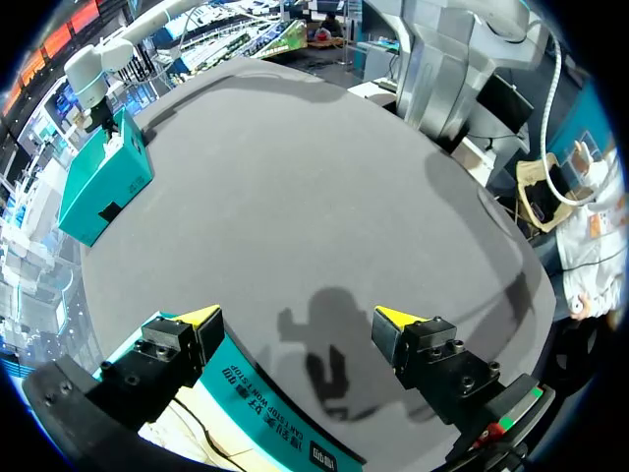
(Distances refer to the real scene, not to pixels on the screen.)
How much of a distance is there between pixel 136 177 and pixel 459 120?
110.2 centimetres

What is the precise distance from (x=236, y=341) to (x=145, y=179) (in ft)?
1.47

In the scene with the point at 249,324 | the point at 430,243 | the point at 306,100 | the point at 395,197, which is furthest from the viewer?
the point at 306,100

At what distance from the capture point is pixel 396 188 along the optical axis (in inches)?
14.59

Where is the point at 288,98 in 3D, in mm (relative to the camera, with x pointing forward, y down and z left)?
(506, -395, 57)

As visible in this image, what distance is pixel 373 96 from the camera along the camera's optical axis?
33.58 inches

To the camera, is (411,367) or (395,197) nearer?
(411,367)

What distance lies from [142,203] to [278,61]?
3.10m

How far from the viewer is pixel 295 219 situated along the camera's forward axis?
352mm

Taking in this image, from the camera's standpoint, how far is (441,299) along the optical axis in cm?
28.6

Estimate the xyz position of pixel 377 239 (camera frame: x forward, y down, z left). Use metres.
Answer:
(0.333, 0.006, -0.116)

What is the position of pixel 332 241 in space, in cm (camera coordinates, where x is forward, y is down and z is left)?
(33.5, 0.9, -3.9)

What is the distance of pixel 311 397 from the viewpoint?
9.42 inches

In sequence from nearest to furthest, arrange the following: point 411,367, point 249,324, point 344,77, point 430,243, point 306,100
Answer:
point 411,367, point 249,324, point 430,243, point 306,100, point 344,77

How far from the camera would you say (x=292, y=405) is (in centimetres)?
23.3

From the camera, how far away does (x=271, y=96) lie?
51.6 cm

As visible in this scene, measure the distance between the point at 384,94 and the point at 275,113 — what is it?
0.76m

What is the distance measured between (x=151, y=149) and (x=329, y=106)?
1.796 feet

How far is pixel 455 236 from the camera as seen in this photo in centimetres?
32.7

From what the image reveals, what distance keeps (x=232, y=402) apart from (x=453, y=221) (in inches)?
17.89

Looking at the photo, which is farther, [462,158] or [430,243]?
[462,158]

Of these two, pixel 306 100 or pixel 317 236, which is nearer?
pixel 317 236

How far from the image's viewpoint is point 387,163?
1.298ft
